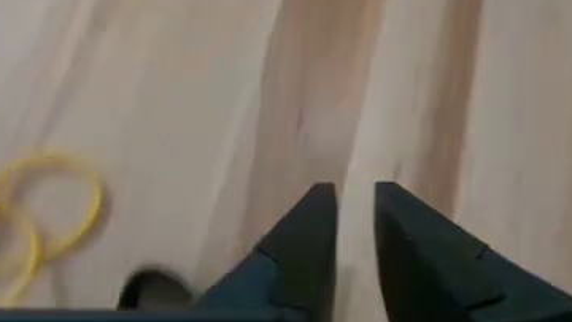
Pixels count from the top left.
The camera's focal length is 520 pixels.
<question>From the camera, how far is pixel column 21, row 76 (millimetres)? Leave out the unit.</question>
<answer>195</answer>
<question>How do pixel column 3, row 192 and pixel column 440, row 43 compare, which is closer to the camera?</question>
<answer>pixel column 3, row 192</answer>
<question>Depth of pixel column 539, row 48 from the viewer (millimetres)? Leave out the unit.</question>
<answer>220</answer>
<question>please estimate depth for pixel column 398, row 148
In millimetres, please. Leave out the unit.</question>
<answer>201</answer>
